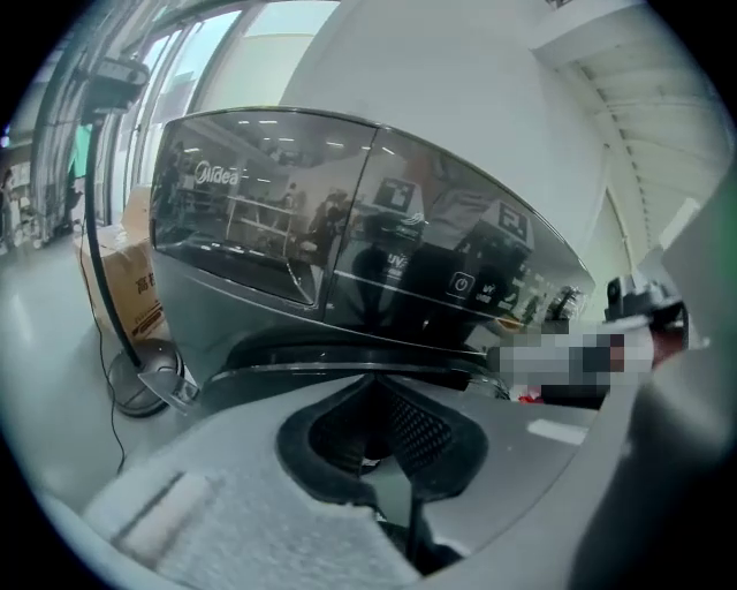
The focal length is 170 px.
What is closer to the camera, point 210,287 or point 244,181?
point 244,181

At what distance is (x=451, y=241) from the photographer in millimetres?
105

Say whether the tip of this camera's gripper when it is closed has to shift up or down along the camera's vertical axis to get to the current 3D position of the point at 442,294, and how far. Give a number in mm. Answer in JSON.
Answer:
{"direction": "up", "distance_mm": 51}

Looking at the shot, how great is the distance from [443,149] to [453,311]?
11.3 cm

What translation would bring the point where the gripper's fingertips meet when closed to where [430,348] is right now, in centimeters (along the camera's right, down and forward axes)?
(4.6, -0.2, 3.5)

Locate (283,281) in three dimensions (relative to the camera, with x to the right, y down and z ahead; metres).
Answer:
(-0.061, -0.006, 0.116)

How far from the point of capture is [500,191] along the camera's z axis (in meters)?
0.092

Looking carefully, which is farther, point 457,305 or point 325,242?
point 457,305

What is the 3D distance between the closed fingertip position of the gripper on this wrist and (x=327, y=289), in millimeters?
66

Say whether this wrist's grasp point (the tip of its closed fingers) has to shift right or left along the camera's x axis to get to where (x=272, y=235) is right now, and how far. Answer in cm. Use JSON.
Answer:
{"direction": "left", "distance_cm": 7.1}

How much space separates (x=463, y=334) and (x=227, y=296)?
205 mm

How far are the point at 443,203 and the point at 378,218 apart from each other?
0.137 feet

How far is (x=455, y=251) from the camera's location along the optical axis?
0.108m

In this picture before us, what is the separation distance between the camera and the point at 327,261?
0.110 meters

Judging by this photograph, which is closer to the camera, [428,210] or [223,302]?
[428,210]

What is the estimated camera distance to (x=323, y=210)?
0.096 m

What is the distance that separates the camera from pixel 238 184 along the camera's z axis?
0.087 m

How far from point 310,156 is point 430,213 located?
7.9cm

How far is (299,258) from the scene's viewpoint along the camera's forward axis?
0.357 feet

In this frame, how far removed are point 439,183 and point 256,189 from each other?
0.113 meters

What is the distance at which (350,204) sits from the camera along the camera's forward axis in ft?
0.313

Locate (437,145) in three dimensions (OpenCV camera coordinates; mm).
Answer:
(40, -86, 82)

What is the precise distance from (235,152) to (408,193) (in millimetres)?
115

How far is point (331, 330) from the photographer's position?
0.133m

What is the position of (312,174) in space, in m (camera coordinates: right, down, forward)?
(-0.033, -0.068, 0.088)
